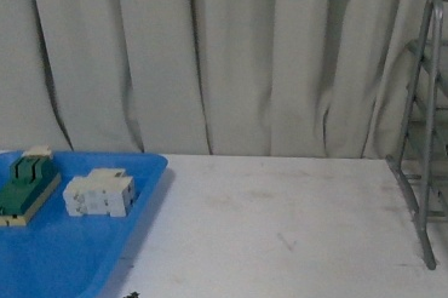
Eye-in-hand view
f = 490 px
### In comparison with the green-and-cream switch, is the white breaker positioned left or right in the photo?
right

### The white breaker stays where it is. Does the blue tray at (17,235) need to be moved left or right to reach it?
right

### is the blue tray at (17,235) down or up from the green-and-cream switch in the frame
down

